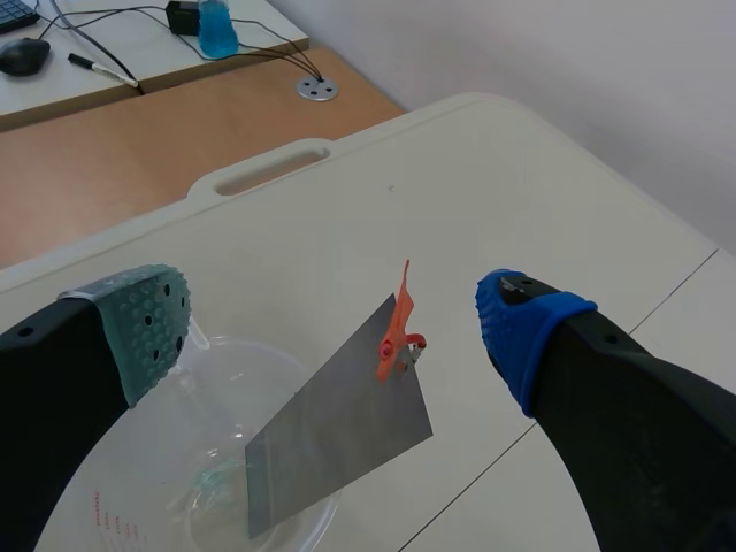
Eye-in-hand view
[request] What distance is point (461, 391) from the camera at (cm)? Number only.
[reply] 27.5
[request] How much further from the camera does point (224, 147) appear to be than point (662, 43) (cm)? Number only.
[reply] 22.7
[request] Distance from point (224, 147) to point (619, 201) (cm)? Number only.
[reply] 54.0
[request] Could you estimate how far point (642, 262) is from the camera (cm)? Number only.
[reply] 35.2
